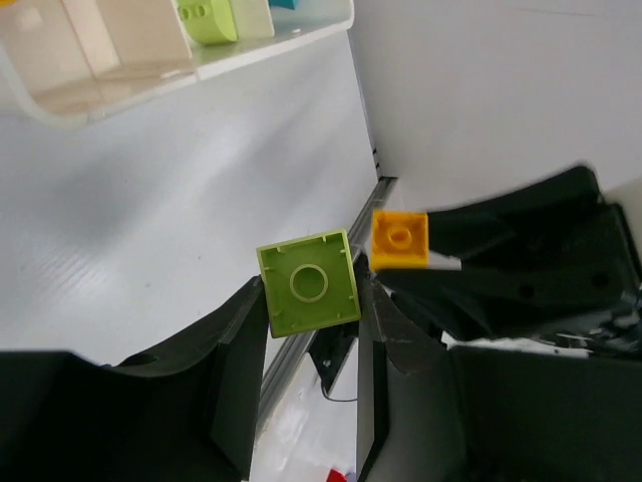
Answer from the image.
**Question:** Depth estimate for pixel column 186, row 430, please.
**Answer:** Estimated at 6.4 cm.

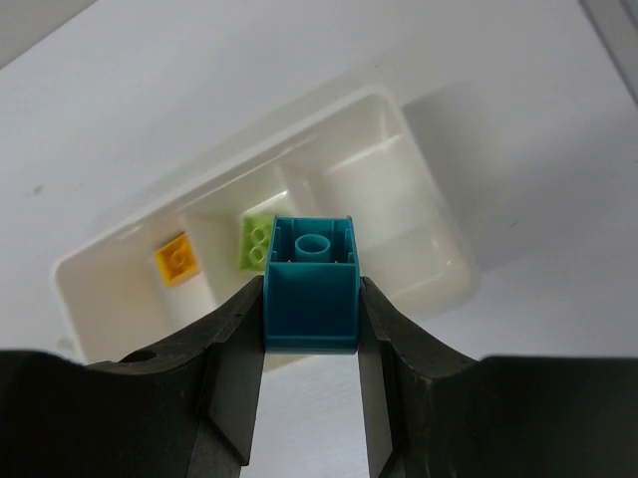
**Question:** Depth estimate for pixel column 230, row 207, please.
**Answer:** Estimated at 32.5 cm.

